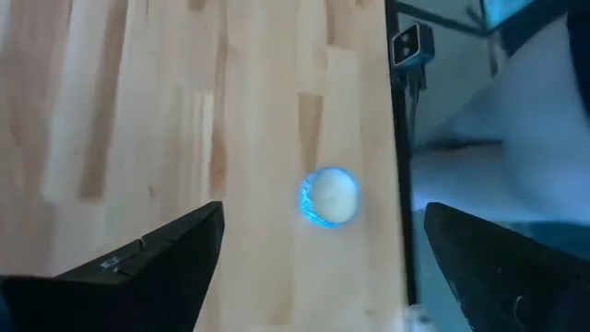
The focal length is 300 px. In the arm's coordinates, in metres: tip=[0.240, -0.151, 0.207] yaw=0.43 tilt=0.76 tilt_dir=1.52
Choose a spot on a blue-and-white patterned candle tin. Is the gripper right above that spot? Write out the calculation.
Blue-and-white patterned candle tin: at (330, 188)
Going straight down, the gripper lands at: (223, 248)
Error right in the picture ≈ 0.096 m
Error up in the picture ≈ 0.059 m
Picture right, in the arm's axes = (cos(yaw), sin(yaw)) = (cos(0.43), sin(0.43)) = (0.909, 0.417)
Picture up, in the arm's axes = (-sin(yaw), cos(yaw)) = (-0.417, 0.909)
Move = error right × picture right + error up × picture up = 0.096 × (0.909, 0.417) + 0.059 × (-0.417, 0.909) = (0.063, 0.094) m
Goal = tip + move = (0.240, -0.151) + (0.063, 0.094) = (0.303, -0.057) m
Length of the move = √(0.063² + 0.094²) = 0.113 m
Lined up (within 0.02 m)? 0.113 ≥ 0.02, so no
